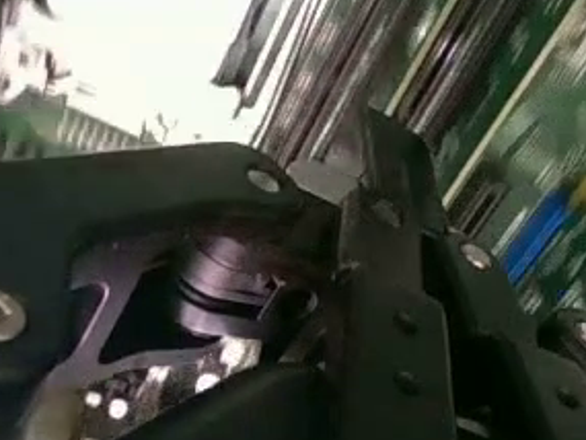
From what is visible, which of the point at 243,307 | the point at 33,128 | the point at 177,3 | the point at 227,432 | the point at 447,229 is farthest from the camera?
the point at 33,128

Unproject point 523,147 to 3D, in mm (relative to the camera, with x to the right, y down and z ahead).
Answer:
(59, -19, 204)

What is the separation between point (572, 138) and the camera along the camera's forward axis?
20.2 cm

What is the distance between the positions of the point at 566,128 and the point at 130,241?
139mm

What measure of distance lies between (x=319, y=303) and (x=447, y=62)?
10.4 cm

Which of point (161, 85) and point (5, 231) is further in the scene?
point (161, 85)

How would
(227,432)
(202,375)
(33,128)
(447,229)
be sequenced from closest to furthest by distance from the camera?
(227,432) → (447,229) → (33,128) → (202,375)

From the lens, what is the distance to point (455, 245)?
0.131m

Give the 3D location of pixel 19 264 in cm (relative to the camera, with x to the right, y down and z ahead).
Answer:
(-2.6, 0.4, 8.0)

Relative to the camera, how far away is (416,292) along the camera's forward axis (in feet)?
0.356

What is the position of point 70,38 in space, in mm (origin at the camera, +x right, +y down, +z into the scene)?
(-53, -43, 194)

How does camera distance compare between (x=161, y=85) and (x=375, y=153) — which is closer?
(x=375, y=153)

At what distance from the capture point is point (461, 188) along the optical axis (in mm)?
209

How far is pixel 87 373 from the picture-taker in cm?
9.5

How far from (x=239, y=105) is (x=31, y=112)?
56 millimetres

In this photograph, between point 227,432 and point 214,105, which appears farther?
point 214,105

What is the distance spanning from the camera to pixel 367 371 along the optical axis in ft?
0.271

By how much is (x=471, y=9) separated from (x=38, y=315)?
0.140 metres

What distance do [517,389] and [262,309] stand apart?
37 millimetres

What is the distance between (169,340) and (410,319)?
1.23 inches

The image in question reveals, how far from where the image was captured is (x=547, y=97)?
0.197 m

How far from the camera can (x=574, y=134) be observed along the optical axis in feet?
0.660

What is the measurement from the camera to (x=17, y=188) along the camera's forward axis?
0.294 feet
